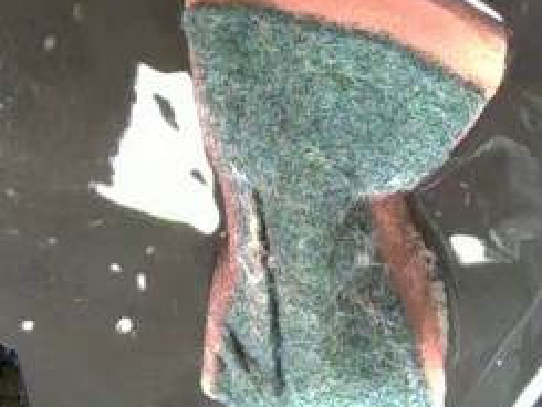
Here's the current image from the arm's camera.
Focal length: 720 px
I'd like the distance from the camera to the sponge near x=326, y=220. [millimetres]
127 mm or so.
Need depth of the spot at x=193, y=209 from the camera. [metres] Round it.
Somewhere near 0.16 m.
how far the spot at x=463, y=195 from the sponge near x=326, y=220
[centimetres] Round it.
Around 3 cm.
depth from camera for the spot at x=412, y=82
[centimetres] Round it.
About 11 cm.
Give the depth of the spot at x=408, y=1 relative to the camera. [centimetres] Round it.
Roughly 11 cm.
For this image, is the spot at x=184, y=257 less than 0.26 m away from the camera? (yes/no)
yes
